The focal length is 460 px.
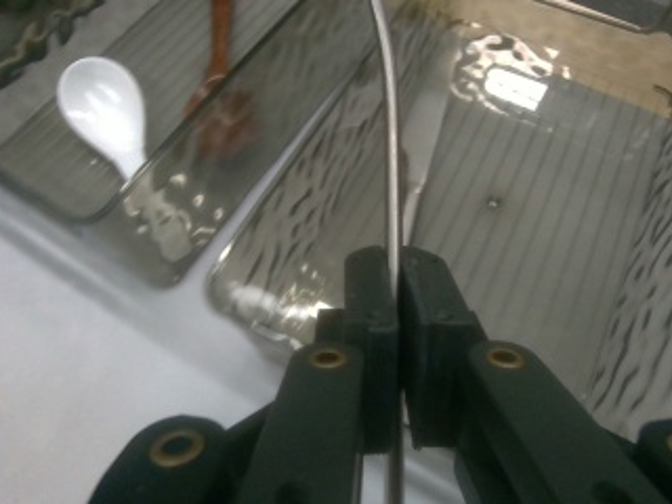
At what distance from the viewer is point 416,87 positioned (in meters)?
0.28

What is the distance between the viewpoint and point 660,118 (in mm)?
267

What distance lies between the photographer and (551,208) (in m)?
0.24

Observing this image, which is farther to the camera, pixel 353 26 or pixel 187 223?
pixel 353 26

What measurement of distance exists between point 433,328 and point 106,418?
194mm

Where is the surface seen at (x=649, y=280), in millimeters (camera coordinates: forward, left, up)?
(196, -139, -13)

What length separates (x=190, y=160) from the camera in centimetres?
19.4

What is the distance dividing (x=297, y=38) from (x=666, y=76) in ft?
0.72

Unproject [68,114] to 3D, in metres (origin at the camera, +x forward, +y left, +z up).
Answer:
(0.260, 0.151, 0.078)

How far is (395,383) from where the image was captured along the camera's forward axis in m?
0.08

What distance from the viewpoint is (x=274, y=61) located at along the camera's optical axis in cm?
21.3

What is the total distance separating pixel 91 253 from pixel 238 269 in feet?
0.40

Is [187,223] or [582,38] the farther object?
[582,38]

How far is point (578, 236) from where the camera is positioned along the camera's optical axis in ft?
0.78

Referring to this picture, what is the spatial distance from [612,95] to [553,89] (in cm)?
3.6

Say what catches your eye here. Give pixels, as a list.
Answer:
- thin metal utensil handle (389,158)

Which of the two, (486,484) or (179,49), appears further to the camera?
(179,49)

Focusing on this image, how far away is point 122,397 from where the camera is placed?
0.705 ft
